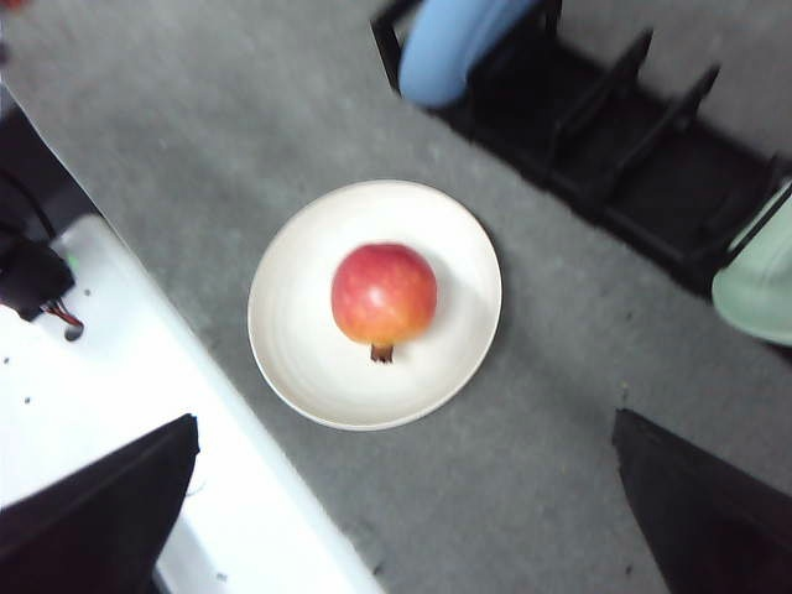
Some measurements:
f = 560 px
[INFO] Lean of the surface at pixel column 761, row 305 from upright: 46°
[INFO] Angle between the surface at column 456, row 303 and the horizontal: 11°
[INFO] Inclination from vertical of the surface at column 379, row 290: 73°
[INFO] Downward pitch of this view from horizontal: 66°
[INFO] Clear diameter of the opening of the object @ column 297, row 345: 19 cm
